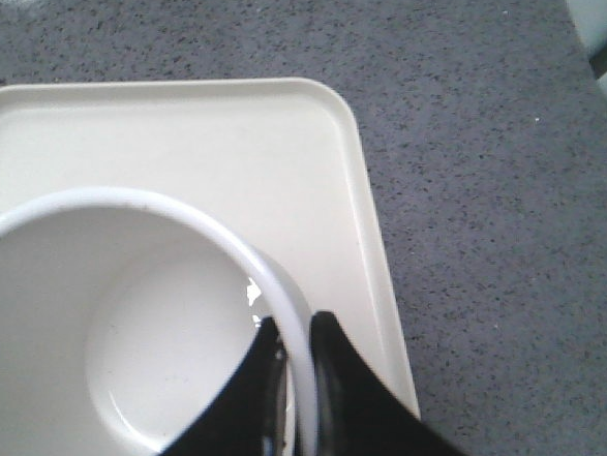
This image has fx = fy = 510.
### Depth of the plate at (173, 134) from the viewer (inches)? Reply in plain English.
The plate at (173, 134) sits 11.6 inches from the camera.

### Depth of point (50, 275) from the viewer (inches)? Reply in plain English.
Point (50, 275) sits 5.5 inches from the camera.

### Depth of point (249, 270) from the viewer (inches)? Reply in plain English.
Point (249, 270) sits 4.4 inches from the camera.

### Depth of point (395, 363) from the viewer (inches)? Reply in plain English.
Point (395, 363) sits 11.1 inches from the camera.

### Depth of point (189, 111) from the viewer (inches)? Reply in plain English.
Point (189, 111) sits 11.8 inches from the camera.

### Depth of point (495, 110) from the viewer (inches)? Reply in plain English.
Point (495, 110) sits 13.8 inches from the camera.

